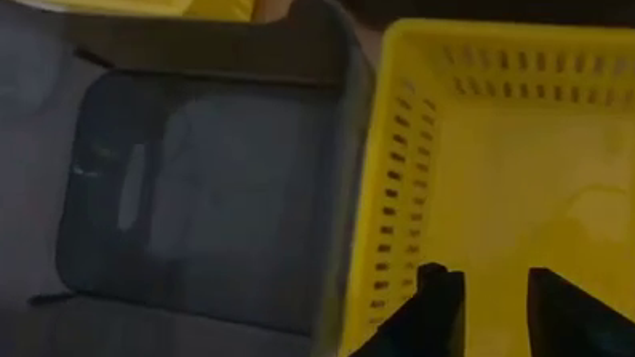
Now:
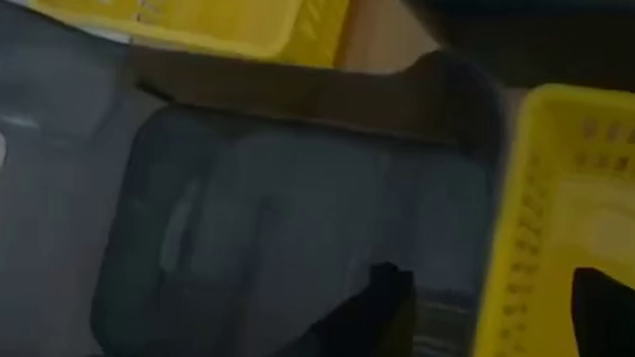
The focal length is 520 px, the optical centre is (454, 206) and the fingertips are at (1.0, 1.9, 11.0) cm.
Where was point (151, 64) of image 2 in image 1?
[84, 32]
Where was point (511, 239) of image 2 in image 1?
[385, 167]
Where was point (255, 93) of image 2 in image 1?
[177, 52]
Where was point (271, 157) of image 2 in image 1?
[199, 112]
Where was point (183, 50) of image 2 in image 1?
[101, 14]
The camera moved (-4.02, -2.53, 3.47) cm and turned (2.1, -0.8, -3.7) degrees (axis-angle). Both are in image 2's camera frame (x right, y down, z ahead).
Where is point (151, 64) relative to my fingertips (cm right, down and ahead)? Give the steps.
Same point in image 1: (84, 32)
Lens distortion: small
Without the rotation = (84, 32) rotated by (-2.1, 0.8, 3.7) degrees = (110, 32)
Parallax in x = 110 − 151 = -41 px
Pixels from centre = 110 − 454 = -344 px
Depth = (focal length × move right − pixels from centre × move ahead) ÷ parallax = (520 × (-4.02) − (-344) × 3.47) ÷ (-41) = (-2090.4 − (-1193.68)) ÷ (-41) = -896.72 ÷ (-41) = 21.9 cm
Right of the camera ≈ -12.9 cm
Down from the camera ≈ -6.1 cm
Offset = (right, down, depth) − fingertips = (-12.9, -6.1, 21.9) − (1.0, 1.9, 11.0) = (-13.9, -8.0, 10.9) cm
Between the fingers? no
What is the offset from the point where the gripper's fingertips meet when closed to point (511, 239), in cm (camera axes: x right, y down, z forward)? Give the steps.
Same point in image 1: (385, 167)
Lens distortion: small
Without the rotation = (385, 167) rotated by (-2.1, 0.8, 3.7) degrees = (395, 182)
Parallax in x = 395 − 511 = -116 px
Pixels from centre = 395 − 454 = -59 px
Depth = (focal length × move right − pixels from centre × move ahead) ÷ parallax = (520 × (-4.02) − (-59) × 3.47) ÷ (-116) = (-2090.4 − (-204.73)) ÷ (-116) = -1885.67 ÷ (-116) = 16.3 cm
Right of the camera = (x − centre x) × depth ÷ focal length = (511 − 454) × 16.3 ÷ 520 = 1.8 cm
Down from the camera = (y − centre y) × depth ÷ focal length = (239 − 206) × 16.3 ÷ 520 = 1.0 cm
Offset = (right, down, depth) − fingertips = (1.8, 1.0, 16.3) − (1.0, 1.9, 11.0) = (0.8, -0.9, 5.3) cm
Between the fingers? no
